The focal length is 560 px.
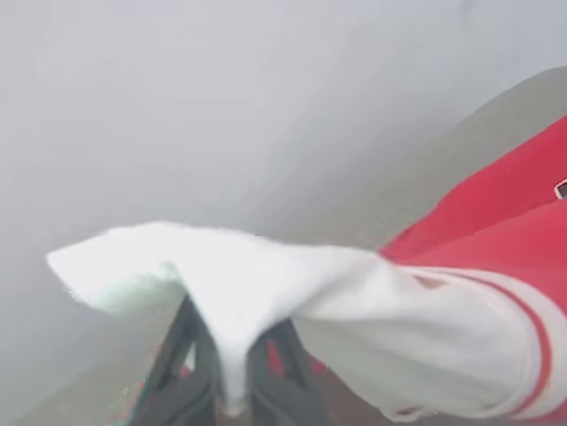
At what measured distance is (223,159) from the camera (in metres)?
0.633

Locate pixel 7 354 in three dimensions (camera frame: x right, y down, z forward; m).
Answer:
(-0.301, 0.154, 0.583)

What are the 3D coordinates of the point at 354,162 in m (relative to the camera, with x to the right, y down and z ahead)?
(0.095, -0.066, 0.744)

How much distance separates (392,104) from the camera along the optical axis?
0.737 meters

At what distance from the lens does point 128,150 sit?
56.6 centimetres

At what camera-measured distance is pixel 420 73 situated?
0.741m

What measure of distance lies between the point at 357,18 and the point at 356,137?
0.476ft

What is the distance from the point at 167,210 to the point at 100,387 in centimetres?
22.4

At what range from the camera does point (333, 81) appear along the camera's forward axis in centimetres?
67.1

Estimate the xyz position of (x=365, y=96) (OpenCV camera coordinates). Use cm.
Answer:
(10.2, -14.3, 70.8)

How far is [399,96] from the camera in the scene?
739 mm

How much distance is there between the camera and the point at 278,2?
23.22 inches

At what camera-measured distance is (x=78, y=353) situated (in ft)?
2.075

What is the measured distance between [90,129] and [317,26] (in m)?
0.270

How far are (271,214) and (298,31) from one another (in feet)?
0.710

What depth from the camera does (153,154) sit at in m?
0.583
